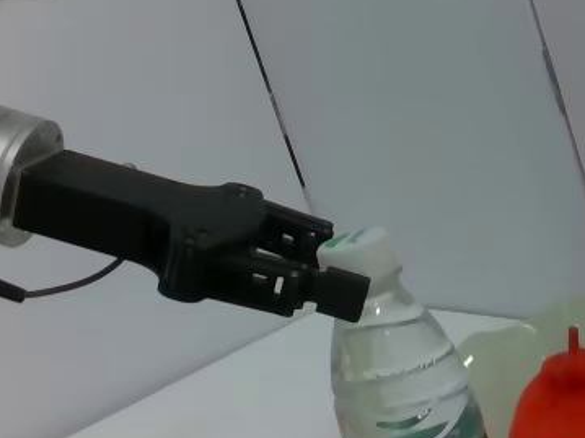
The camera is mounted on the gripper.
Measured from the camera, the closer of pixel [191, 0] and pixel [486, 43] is pixel [486, 43].
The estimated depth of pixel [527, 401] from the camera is 19.6 inches.
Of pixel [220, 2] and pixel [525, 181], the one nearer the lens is pixel [525, 181].
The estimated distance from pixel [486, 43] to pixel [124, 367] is 18.5 inches.
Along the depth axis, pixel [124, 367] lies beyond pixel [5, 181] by 20.1 inches.
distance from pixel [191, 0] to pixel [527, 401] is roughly 23.4 inches
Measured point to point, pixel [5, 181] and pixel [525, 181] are 15.9 inches apart.
